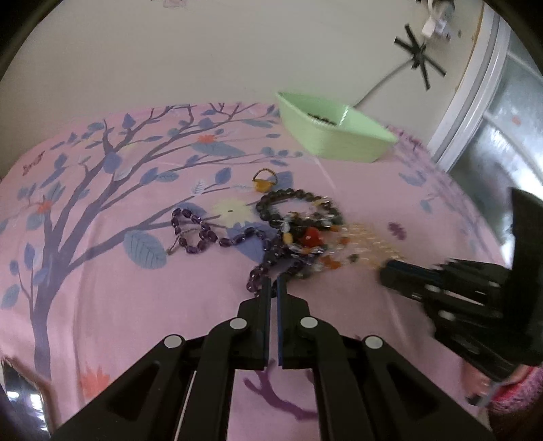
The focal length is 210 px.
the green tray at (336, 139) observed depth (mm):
237
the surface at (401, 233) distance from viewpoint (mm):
204
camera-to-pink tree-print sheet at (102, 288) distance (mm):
108
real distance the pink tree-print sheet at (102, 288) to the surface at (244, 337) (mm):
115
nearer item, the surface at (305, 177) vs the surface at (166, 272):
surface at (166, 272)
